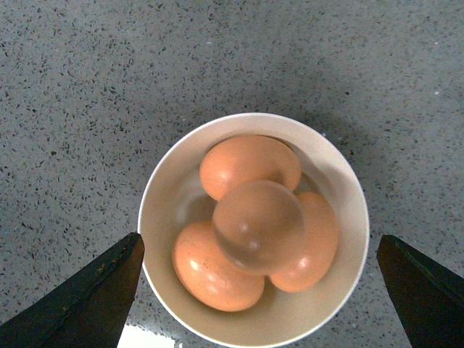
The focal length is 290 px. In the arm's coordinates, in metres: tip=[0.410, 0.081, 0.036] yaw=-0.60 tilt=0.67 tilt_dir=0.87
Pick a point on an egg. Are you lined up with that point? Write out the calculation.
Egg: pixel (259, 227)
Spot straight below the gripper: (246, 237)
Gap right in the image ~ 0.005 m
Gap up in the image ~ 0.005 m
Image right, in the arm's axes = (cos(yaw), sin(yaw)) = (cos(-0.60), sin(-0.60)) = (0.825, -0.565)
Image up, in the arm's axes = (-sin(yaw), cos(yaw)) = (0.565, 0.825)
Move = gap right * image right + gap up * image up = 0.005 * (0.825, -0.565) + 0.005 * (0.565, 0.825) = (0.007, 0.001) m
New position = tip + move = (0.410, 0.081) + (0.007, 0.001) = (0.417, 0.082) m
Length of the move = sqrt(0.007**2 + 0.001**2) = 0.007 m
Lined up (within 0.02 m)? 0.007 < 0.02, so yes
